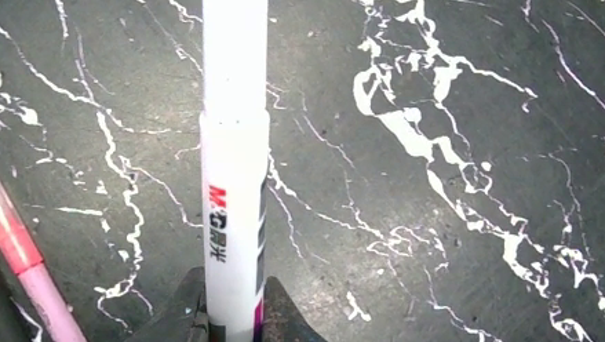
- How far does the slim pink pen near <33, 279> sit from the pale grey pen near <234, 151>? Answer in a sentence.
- The distance separating the pale grey pen near <234, 151> and the slim pink pen near <33, 279> is roughly 17.8 cm.
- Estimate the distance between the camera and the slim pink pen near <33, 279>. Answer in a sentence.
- In camera coordinates, the slim pink pen near <33, 279> has a depth of 22.5 cm.
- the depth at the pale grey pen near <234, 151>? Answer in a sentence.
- The pale grey pen near <234, 151> is at a depth of 8.3 cm.
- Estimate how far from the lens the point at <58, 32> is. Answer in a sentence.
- The point at <58, 32> lies at roughly 24.7 cm from the camera.
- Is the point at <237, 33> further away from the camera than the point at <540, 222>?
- nope
